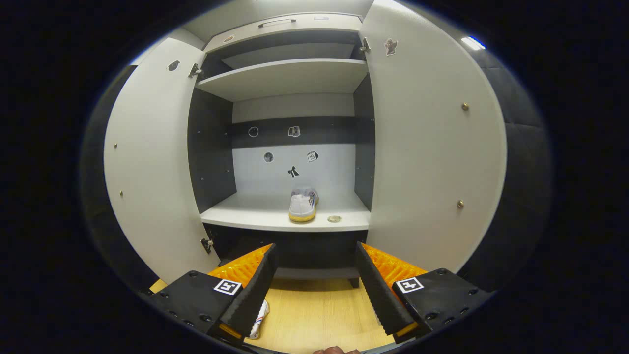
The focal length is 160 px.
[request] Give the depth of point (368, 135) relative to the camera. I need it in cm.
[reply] Close to 40.1 centimeters.
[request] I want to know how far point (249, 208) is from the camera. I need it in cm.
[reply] It's 44.5 centimeters away.
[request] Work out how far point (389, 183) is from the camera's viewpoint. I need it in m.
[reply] 0.250 meters from the camera.
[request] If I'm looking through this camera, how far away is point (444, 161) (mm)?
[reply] It's 116 millimeters away.
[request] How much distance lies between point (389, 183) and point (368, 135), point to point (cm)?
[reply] Approximately 21.3 centimeters.
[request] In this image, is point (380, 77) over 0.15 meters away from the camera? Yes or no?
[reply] yes
